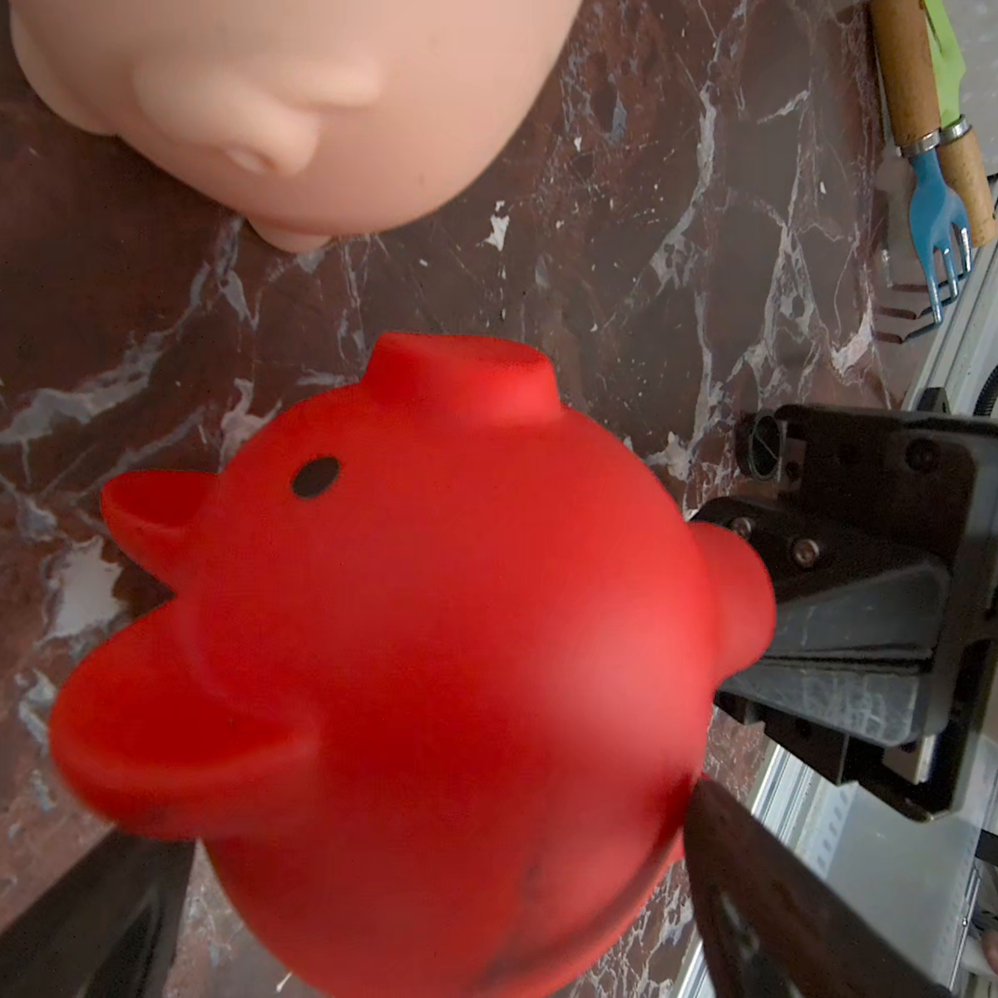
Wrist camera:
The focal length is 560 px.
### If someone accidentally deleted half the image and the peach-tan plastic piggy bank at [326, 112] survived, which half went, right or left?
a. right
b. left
a

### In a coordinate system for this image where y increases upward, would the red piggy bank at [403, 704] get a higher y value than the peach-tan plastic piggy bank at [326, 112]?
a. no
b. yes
a

